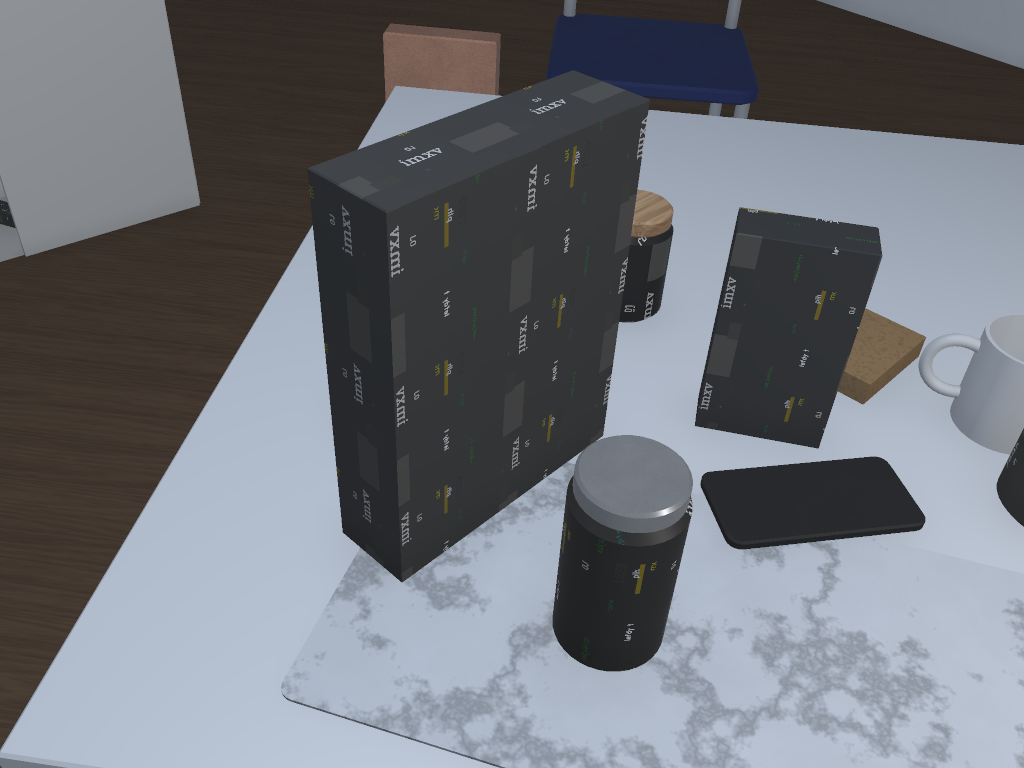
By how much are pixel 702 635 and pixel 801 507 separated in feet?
0.446

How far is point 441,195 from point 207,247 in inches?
75.86

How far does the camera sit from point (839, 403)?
2.581ft

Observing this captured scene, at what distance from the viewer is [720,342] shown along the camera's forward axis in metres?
0.703

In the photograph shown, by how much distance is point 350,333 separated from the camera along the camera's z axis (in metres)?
0.524

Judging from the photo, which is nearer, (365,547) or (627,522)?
(627,522)

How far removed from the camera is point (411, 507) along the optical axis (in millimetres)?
586

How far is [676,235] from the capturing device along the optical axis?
0.990 m

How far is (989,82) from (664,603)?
3.400 m

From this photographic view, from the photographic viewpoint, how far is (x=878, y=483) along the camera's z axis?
70.0 centimetres

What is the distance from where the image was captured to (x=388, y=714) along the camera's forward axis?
546 mm

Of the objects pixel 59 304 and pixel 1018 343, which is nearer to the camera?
pixel 1018 343

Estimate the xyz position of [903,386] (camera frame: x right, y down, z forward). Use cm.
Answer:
(33.0, 0.2, 80.8)

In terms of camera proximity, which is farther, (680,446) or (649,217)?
(649,217)

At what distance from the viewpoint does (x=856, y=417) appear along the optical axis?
0.774 meters

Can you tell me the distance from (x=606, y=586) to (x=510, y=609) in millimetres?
105

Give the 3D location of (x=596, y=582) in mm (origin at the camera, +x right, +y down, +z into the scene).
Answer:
(46, 108, 523)
